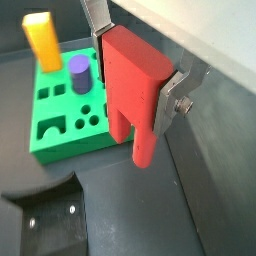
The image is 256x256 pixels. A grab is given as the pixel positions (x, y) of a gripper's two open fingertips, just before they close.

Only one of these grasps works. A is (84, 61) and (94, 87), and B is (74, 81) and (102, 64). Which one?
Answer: A

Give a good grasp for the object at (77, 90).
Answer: [[66, 81], [95, 72]]

